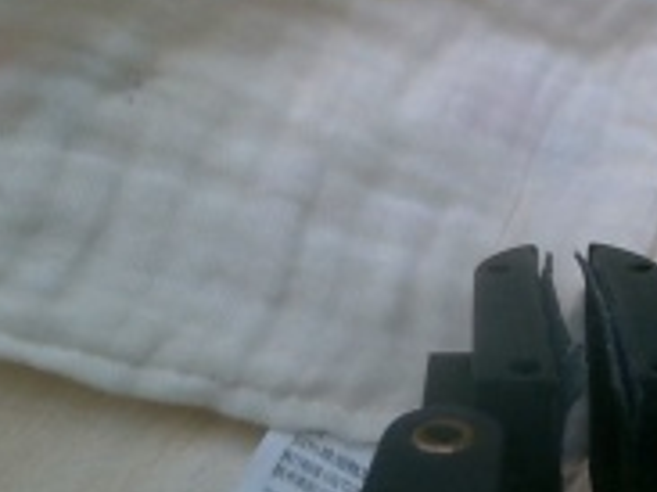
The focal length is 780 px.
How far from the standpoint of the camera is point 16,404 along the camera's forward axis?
10.3cm

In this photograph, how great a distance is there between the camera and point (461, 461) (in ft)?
0.217

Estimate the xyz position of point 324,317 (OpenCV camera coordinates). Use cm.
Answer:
(0.0, 1.0, 11.4)

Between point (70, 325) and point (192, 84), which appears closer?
point (70, 325)

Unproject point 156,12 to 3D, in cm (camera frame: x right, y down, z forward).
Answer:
(-2.9, -4.1, 14.6)

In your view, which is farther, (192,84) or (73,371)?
(192,84)

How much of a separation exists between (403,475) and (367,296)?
0.052 meters

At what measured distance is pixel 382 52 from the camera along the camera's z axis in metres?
0.146

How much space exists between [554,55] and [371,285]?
6.9 centimetres

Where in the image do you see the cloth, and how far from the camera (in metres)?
(213, 138), 0.133 metres

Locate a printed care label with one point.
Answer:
[292,486]

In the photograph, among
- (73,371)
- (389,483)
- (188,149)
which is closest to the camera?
(389,483)

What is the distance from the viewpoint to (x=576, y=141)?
0.139 metres

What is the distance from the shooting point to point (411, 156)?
0.431ft

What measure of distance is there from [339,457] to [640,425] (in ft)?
0.136

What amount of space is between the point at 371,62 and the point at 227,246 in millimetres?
47

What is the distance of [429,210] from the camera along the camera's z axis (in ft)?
0.413

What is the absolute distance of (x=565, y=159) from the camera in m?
0.135

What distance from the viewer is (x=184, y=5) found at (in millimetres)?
148
